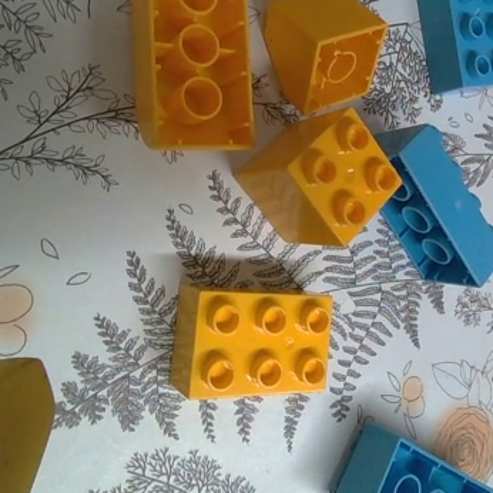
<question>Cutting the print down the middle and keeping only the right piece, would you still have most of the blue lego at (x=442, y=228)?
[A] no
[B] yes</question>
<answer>[B] yes</answer>
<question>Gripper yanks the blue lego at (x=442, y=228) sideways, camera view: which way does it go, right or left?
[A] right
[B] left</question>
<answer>[B] left</answer>
